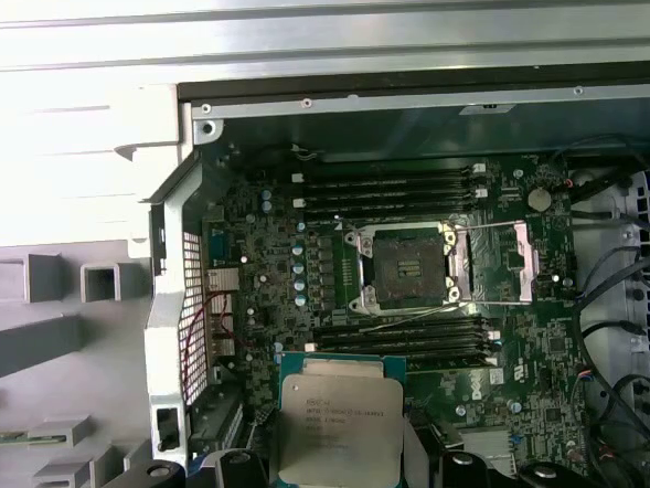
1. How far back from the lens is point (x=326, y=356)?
Approx. 16.0cm
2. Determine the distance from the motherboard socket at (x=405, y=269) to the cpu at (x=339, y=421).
Approx. 22.5cm
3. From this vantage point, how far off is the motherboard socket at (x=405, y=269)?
Approx. 36.4cm
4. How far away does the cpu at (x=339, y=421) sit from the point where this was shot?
Approx. 15.1cm
